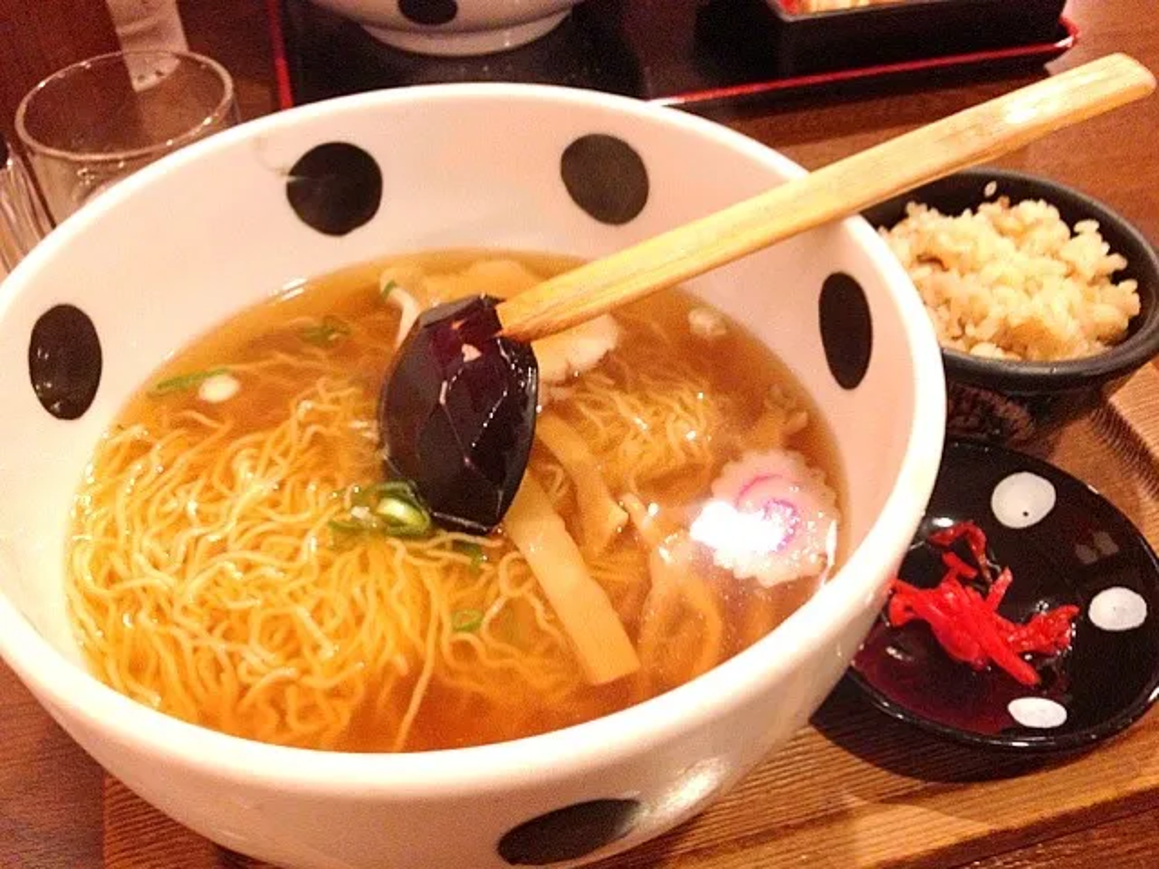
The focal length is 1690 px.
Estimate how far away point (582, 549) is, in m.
0.43
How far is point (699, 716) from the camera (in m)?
0.31
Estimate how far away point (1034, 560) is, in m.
0.45
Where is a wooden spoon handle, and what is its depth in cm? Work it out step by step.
Position in the image: (824, 196)
Edge pixels: (504, 326), (1145, 71)
Size in pixels = √((1145 - 504)² + (326 - 71)²) = 690 px
Real size ≈ 16.5 cm
Depth = focal length × real size / size in pixels = 1690 × 16.5 / 690 = 40.4 cm
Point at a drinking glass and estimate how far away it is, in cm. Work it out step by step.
Position in the image: (118, 118)
Edge pixels: (28, 156), (229, 75)
Size in pixels = √((229 - 28)² + (156 - 75)²) = 217 px
Real size ≈ 6.7 cm
Depth = focal length × real size / size in pixels = 1690 × 6.7 / 217 = 52.2 cm
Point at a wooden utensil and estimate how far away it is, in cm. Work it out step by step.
Position in the image: (493, 353)
Edge pixels: (384, 446), (1123, 55)
Size in pixels = √((1123 - 384)² + (446 - 55)²) = 836 px
Real size ≈ 20.3 cm
Depth = focal length × real size / size in pixels = 1690 × 20.3 / 836 = 41.0 cm
